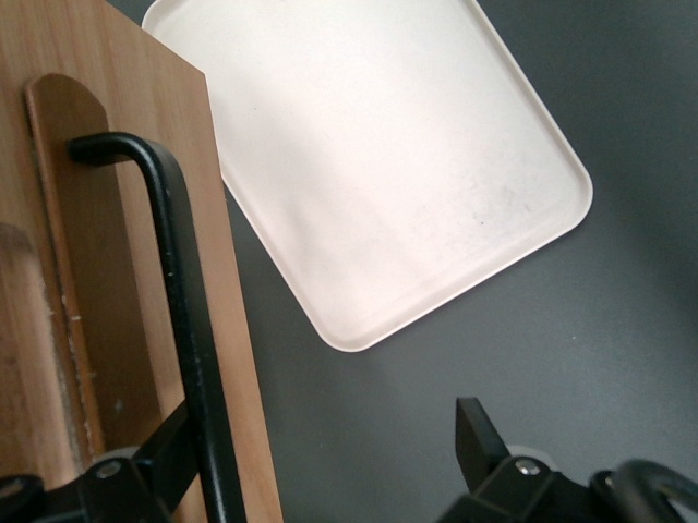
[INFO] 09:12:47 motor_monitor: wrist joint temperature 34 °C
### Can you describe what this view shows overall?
The view looks down at a dark grey surface with a pale, round-cornered tray lying on it. On the left is a light wooden panel with a black bar handle and a brown oblong patch behind it. Black gripper parts reach in from the bottom edge.

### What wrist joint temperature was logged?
The logged wrist joint temperature was 34 °C.

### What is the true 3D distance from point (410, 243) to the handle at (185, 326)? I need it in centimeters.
Straight line: 28.0 cm.

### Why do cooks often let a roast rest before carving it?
Resting lets the juices settle in the meat so fewer run out when it is cut.

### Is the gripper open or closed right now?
The gripper is open, with its two black fingers well apart.

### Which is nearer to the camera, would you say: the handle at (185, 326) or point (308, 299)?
The handle at (185, 326), by the look of it.

